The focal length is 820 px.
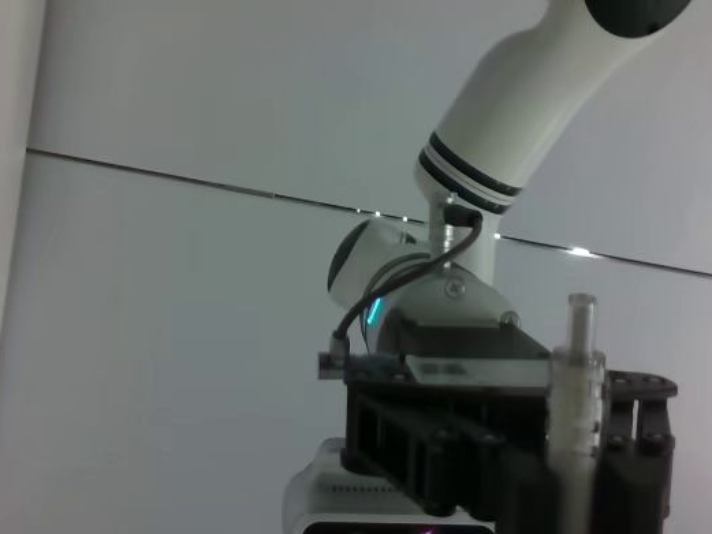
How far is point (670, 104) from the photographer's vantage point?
30.24 inches

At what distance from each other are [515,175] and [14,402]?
54.5 cm

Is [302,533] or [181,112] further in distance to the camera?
[181,112]

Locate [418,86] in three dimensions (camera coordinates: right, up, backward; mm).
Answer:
(56, 161, -736)

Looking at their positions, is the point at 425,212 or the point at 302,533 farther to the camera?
the point at 425,212

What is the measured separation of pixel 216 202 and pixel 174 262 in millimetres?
67

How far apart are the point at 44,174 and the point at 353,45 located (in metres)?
0.29

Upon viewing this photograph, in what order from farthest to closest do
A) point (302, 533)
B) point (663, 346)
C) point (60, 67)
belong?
point (663, 346)
point (60, 67)
point (302, 533)

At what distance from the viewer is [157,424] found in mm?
772

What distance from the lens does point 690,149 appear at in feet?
2.56

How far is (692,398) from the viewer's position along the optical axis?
2.734 feet

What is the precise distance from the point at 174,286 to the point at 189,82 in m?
0.18

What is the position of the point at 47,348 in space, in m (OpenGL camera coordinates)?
(-0.277, -0.073, -0.749)

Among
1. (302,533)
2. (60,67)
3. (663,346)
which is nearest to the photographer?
(302,533)

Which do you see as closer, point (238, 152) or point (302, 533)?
point (302, 533)

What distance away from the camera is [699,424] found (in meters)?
0.84

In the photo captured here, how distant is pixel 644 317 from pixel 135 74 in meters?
0.53

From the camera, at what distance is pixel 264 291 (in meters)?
0.76

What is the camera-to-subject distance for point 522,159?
40.3 cm

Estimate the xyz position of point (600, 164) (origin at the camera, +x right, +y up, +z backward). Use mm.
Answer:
(228, 96, -775)

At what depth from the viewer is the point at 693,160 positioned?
783 millimetres

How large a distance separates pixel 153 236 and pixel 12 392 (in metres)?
0.19

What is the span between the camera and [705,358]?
827mm
